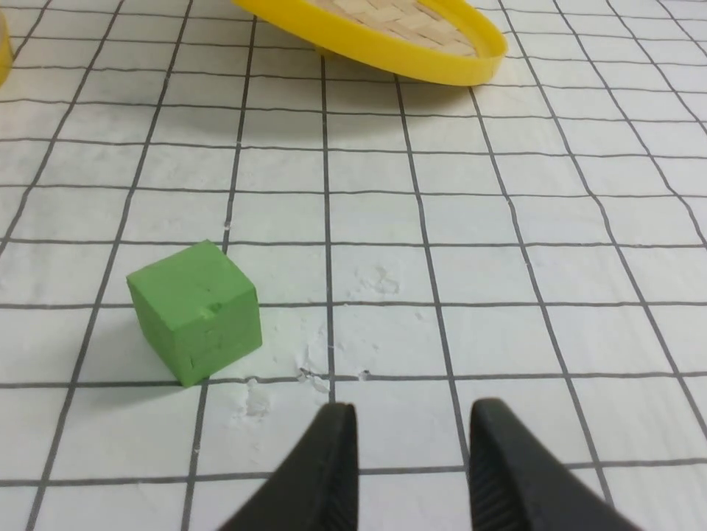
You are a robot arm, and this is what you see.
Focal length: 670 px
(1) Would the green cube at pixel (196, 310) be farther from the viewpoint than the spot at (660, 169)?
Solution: no
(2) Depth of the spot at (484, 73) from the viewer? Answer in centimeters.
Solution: It's roughly 39.9 centimeters from the lens.
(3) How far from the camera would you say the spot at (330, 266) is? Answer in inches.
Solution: It's roughly 12.0 inches from the lens.
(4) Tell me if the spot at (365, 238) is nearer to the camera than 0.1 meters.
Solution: no
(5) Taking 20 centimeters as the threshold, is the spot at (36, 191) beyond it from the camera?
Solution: yes
